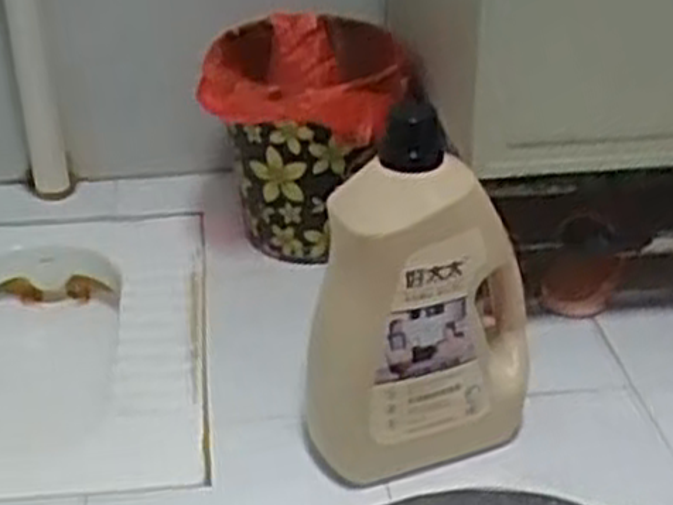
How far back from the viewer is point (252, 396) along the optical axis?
1.176 metres

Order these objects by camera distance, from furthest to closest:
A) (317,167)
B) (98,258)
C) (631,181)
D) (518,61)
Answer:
(98,258), (317,167), (631,181), (518,61)

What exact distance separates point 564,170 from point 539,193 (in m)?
0.038

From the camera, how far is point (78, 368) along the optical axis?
1.484 meters

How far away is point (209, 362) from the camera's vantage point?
3.915 ft

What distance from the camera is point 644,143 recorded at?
1.143 metres

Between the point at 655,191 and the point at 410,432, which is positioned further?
the point at 655,191

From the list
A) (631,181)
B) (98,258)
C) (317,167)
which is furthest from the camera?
(98,258)

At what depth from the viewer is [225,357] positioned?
120.0 cm

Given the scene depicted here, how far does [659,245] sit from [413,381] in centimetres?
38.8

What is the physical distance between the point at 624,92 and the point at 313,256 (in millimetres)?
484

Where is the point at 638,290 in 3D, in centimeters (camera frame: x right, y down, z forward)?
(35.6, 4.5, 130.5)

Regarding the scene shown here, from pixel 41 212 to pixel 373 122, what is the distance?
0.528m

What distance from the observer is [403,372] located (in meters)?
1.022

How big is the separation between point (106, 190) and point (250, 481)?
581 millimetres

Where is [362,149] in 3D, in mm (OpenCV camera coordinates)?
(31, -122, 1307)

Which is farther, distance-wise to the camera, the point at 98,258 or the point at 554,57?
the point at 98,258

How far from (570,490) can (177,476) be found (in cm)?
41.6

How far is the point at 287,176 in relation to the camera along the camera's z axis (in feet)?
4.374

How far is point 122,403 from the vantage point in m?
1.209

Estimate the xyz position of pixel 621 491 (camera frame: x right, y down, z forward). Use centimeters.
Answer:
(29.8, 25.0, 114.8)

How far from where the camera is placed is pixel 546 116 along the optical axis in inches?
43.29
